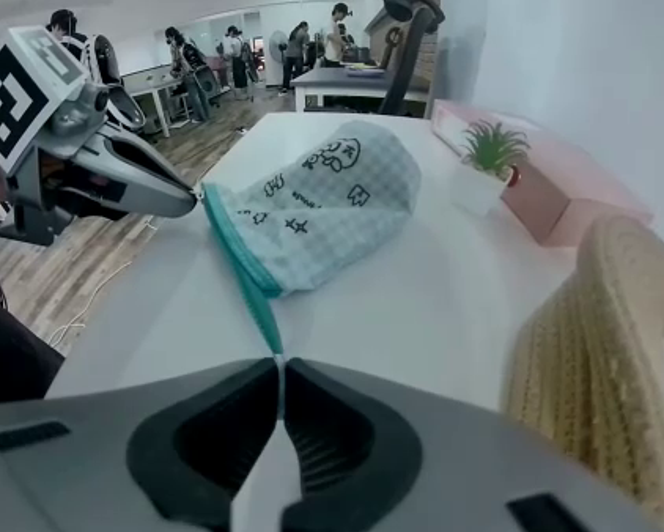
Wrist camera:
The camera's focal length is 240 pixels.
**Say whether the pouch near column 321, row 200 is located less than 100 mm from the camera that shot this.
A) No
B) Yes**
A

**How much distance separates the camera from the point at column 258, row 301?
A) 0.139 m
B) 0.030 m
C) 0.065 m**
A

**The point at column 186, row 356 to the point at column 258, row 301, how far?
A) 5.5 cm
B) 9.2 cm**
A

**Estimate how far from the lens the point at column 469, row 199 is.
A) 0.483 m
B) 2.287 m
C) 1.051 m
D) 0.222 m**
D

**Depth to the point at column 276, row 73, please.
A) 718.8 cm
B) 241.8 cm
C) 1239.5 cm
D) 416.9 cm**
D

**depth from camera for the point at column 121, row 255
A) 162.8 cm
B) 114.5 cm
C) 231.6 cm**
B

